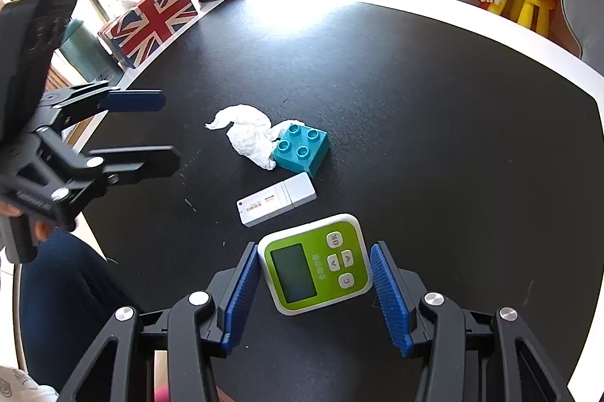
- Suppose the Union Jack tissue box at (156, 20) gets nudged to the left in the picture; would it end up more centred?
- No.
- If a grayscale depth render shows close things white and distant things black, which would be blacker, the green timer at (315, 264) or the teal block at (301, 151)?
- The teal block.
